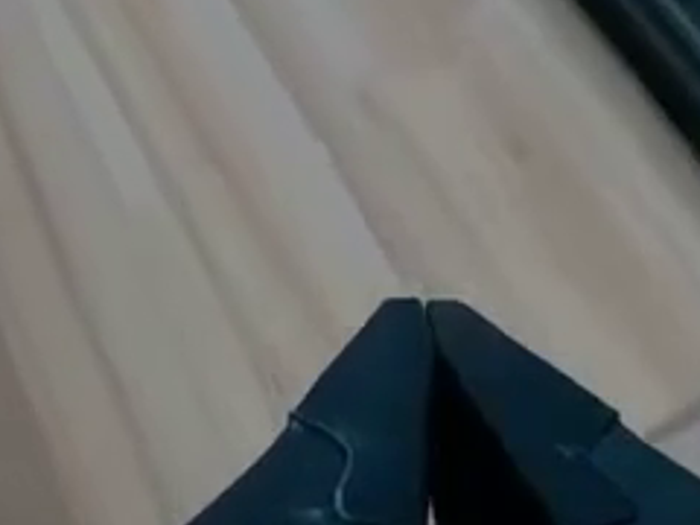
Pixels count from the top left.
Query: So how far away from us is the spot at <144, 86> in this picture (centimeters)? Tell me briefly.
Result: Around 31.6cm.
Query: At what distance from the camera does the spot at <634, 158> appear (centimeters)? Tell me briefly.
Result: About 34.5cm.
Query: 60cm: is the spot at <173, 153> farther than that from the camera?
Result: No
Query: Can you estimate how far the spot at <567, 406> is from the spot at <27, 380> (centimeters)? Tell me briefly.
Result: 21.3cm
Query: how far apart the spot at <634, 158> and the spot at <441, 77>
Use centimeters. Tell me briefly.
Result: Roughly 7.6cm in a straight line.
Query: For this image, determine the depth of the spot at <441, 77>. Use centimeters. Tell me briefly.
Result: 34.4cm.
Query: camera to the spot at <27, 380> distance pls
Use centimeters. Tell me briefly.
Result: Close to 26.3cm.
